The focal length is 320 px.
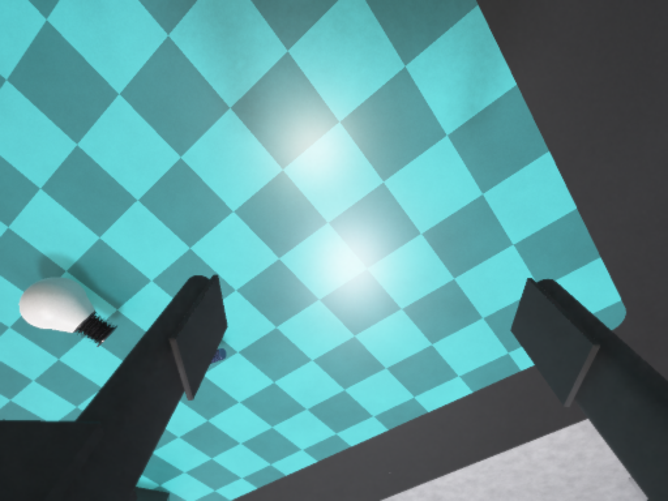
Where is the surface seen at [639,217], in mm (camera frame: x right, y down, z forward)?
(171, -19, 178)

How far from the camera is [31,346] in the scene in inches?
9.29

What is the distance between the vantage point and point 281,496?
1.057 ft

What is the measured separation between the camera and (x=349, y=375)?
0.784ft

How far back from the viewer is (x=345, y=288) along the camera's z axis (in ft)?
0.670

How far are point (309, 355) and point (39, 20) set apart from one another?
0.231 metres

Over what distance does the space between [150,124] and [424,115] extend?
0.454ft

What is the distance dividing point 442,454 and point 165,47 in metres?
0.353

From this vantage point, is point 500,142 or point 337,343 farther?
point 337,343

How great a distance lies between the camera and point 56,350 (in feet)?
0.778

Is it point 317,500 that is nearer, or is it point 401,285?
point 401,285

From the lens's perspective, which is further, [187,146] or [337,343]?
[337,343]

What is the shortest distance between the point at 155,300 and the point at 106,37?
14.8cm

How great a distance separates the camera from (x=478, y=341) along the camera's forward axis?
220 millimetres

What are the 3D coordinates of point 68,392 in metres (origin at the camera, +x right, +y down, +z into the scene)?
(-0.215, 0.115, 0.258)

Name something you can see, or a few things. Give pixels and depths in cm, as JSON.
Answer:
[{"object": "bulb", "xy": [63, 309], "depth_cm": 18.8}]

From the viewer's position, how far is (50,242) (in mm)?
195

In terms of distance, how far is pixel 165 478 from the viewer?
31.0 centimetres
